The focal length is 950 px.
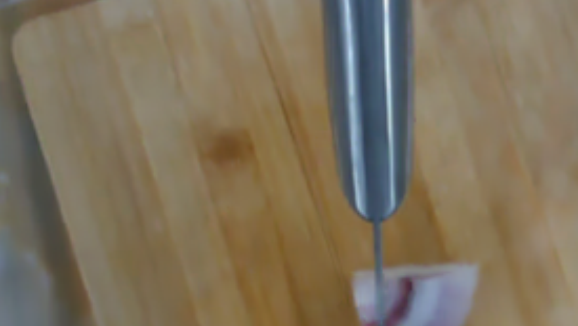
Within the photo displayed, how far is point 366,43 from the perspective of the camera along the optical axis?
0.513 ft

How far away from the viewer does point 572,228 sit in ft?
1.181

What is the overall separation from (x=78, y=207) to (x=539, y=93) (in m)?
0.185

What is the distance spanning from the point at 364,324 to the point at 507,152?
0.085 m

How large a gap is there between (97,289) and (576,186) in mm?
191

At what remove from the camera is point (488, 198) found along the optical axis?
363 mm

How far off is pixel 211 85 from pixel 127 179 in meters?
0.049

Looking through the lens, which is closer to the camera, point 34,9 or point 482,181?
point 482,181

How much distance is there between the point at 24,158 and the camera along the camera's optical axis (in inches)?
15.83

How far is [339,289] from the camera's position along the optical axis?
0.373 meters

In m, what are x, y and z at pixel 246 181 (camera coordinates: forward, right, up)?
(0.375, -0.016, -0.007)

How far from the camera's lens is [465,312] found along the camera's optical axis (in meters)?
0.355

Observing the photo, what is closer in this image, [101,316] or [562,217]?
[562,217]

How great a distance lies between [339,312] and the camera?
14.69 inches

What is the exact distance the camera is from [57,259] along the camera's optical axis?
403mm

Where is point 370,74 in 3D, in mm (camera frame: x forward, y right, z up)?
(158, 14, 15)

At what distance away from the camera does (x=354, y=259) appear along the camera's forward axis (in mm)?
371

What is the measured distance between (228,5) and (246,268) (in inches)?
4.04

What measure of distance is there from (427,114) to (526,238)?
0.202 feet

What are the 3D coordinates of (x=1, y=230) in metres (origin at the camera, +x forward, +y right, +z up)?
(0.405, -0.116, -0.027)
